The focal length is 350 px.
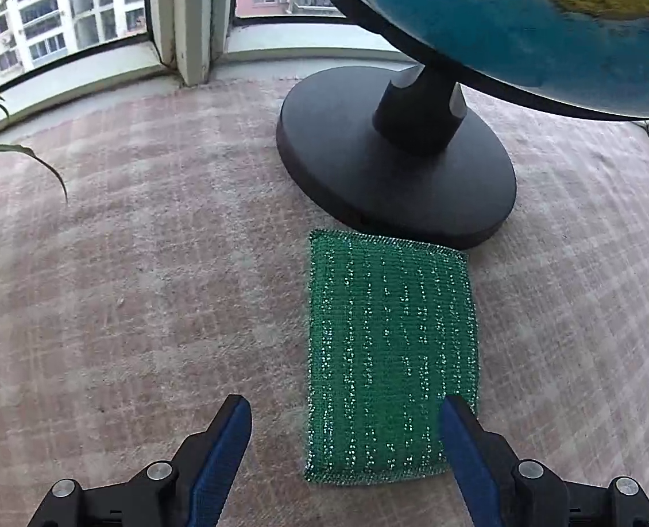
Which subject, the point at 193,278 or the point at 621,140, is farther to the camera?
the point at 621,140

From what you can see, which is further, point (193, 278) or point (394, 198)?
point (394, 198)

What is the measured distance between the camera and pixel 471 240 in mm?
200

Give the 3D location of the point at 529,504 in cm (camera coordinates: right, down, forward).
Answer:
(4.3, 5.0, 5.2)

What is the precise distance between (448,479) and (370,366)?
73 millimetres

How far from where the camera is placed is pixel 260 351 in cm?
15.5

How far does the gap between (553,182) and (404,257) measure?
0.208 meters

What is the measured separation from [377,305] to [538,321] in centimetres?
11.8

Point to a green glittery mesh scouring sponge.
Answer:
(393, 357)

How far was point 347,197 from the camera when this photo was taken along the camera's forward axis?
0.619ft

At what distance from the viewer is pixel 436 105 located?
185 millimetres

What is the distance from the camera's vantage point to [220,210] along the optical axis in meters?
0.186

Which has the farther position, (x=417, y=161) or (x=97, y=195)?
(x=417, y=161)

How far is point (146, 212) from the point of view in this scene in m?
0.178

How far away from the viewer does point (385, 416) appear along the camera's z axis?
0.134 metres

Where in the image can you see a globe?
[398,168]

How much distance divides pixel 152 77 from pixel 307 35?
5.33 inches

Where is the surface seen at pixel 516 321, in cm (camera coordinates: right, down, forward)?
(11.6, 3.2, 18.9)

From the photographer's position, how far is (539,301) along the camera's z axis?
0.201 meters
